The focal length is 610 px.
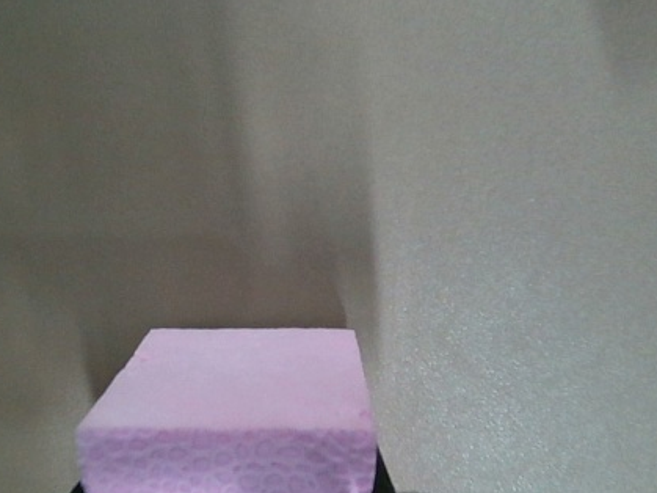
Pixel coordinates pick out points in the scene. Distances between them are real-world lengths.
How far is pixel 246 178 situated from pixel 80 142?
0.164 ft

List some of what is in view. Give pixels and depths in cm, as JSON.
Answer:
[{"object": "pink block", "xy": [234, 473], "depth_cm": 11.4}]

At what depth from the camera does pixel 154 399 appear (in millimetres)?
126

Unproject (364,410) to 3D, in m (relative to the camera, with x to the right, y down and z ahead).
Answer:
(0.007, 0.033, 0.125)

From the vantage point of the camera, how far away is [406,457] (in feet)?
0.617

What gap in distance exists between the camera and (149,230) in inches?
6.92

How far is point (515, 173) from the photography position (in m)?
0.178

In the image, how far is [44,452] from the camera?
0.605 feet

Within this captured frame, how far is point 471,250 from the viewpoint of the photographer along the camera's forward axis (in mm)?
180

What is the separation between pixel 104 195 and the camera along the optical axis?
0.174 m

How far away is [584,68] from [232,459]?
141 millimetres

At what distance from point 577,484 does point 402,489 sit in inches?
2.10

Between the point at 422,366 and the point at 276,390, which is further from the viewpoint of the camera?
the point at 422,366

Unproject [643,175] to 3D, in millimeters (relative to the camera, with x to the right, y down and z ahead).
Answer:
(90, -20, 179)

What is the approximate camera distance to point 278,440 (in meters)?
0.114

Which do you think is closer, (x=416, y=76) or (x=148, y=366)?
(x=148, y=366)

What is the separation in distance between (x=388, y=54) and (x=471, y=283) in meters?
0.070
